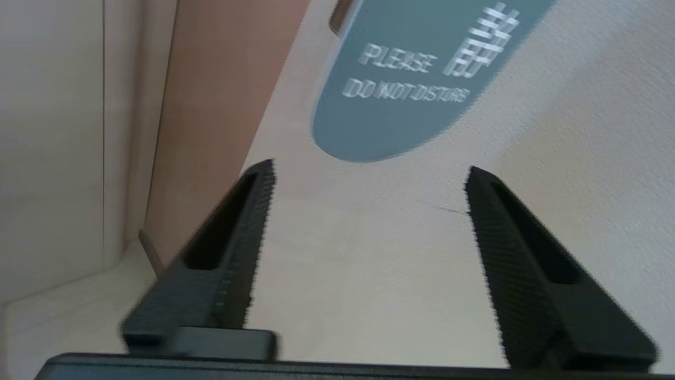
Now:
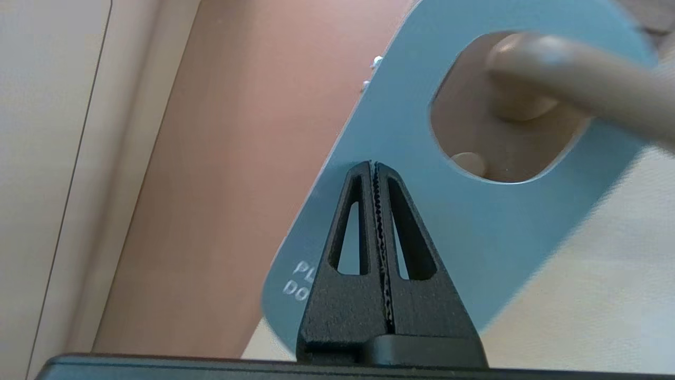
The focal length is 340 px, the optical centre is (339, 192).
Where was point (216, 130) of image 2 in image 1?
out of view
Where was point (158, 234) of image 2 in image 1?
[192, 42]
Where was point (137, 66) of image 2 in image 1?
out of view
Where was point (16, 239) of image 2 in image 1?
[61, 26]
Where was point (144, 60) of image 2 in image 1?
out of view
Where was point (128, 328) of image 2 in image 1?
[176, 139]
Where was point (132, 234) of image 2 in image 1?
[171, 46]
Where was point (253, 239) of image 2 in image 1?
[275, 32]
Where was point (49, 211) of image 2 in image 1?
[85, 0]
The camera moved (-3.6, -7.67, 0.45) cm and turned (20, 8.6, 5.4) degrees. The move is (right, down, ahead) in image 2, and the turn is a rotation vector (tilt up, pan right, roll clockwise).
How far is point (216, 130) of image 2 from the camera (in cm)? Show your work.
In image 1: out of view, so can't triangulate
Depth by eye ≈ 37.5 cm
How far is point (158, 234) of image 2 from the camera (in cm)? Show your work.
In image 1: (192, 42)
Lens distortion: small
With the camera's turn undone = (192, 42) rotated by (-20, -8.6, -5.4) degrees = (134, 179)
Parallax in y = 179 - 234 = -55 px
Pixels from centre = 179 - 192 = -13 px
Depth = (focal length × move down - pixels from centre × move ahead) / parallax = (340 × (-7.67) - (-13) × 0.45) / (-55) = (-2607.8 - (-5.85)) / (-55) = -2601.95 / (-55) = 47.3 cm
